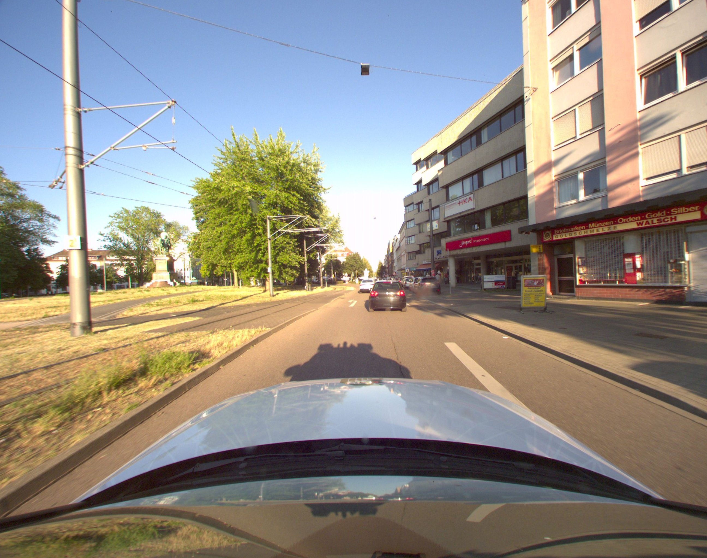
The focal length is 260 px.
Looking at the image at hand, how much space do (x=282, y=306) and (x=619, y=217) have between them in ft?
54.2

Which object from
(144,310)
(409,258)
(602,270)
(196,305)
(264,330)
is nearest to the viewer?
(264,330)

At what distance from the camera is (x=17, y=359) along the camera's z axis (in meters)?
5.69

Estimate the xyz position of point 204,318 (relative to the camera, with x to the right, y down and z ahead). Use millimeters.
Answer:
(-6552, 1748, 11290)

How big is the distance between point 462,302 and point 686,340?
9.55 m

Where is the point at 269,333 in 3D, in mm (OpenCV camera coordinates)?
(-2554, 1611, 7630)

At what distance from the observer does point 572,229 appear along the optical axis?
12701 millimetres

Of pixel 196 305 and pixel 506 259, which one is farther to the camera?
pixel 506 259

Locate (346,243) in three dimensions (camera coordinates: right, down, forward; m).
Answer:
(-3.03, -8.32, 65.12)

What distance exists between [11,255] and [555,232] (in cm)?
6840

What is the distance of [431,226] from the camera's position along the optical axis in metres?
35.5

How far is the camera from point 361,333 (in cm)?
756

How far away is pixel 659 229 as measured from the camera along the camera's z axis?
1021cm

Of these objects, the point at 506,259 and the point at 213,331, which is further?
the point at 506,259

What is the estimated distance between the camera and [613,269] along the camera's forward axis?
11570 millimetres

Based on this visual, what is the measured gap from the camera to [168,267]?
1933 inches

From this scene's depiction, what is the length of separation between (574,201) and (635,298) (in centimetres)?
505

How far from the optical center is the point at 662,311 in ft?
28.8

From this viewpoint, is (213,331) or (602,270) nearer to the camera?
(213,331)

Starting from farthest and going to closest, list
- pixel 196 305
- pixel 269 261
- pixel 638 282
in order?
pixel 269 261 > pixel 196 305 > pixel 638 282

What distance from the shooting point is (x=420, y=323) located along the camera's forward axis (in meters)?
8.99

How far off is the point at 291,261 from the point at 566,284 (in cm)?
2093

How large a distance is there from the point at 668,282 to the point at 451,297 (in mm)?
10330
